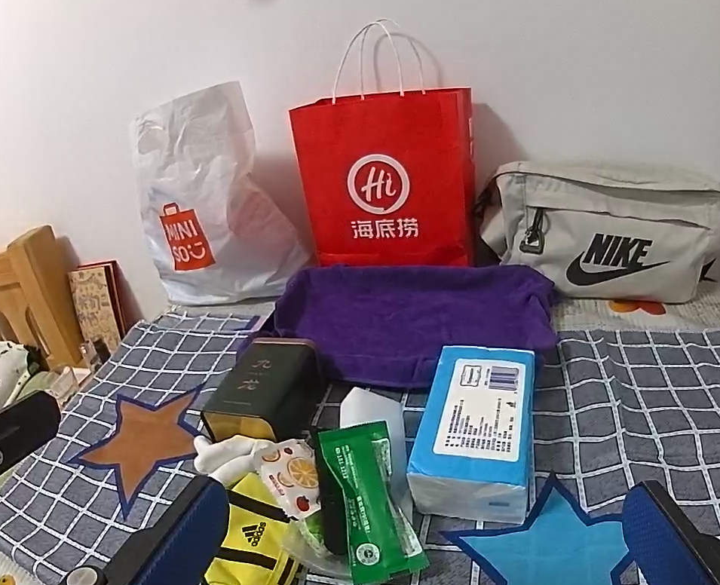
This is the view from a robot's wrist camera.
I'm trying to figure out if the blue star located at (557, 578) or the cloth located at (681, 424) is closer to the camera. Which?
blue star
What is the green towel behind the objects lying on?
The towel behind the objects is purple, not green, and it lies on the checked fabric.
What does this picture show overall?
Various packaged items and a towel are laid out on a patterned fabric, with three bags lined up against a plain wall and dark gripper parts visible at the edges.
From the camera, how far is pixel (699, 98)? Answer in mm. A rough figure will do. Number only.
530
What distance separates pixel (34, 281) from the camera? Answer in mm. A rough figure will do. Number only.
912
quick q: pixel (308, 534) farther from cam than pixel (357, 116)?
no
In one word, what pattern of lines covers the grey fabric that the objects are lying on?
Grid
